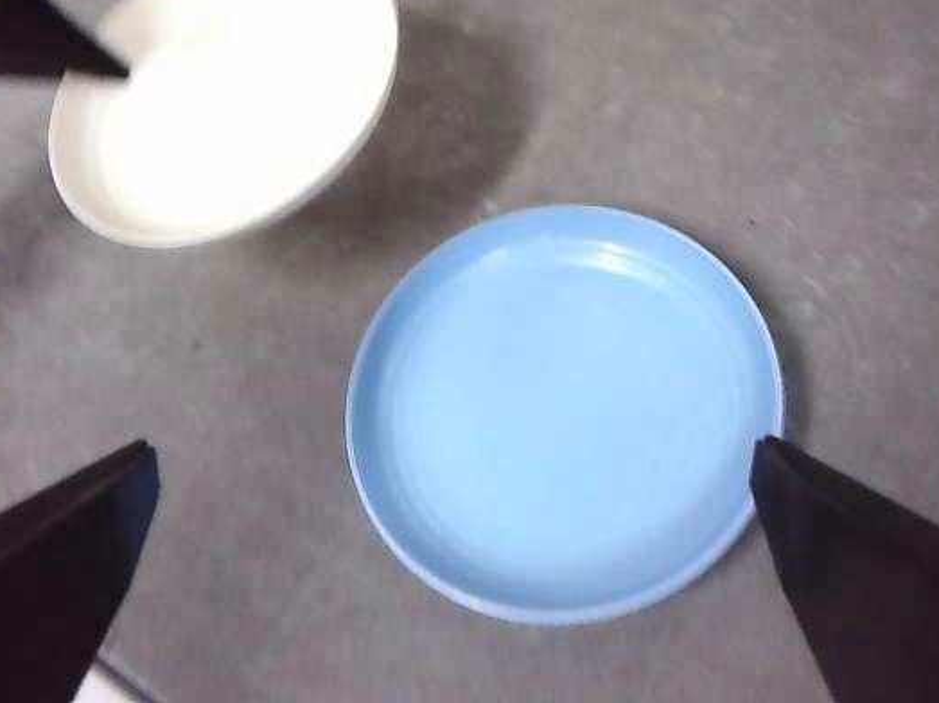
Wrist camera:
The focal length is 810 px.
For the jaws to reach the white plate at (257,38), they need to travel 4.4in left, 1.1in up and 14.9in forward.
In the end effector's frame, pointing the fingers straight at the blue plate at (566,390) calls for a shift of 2.1in right and 4.9in down.
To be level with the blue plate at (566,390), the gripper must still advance 9.4in.
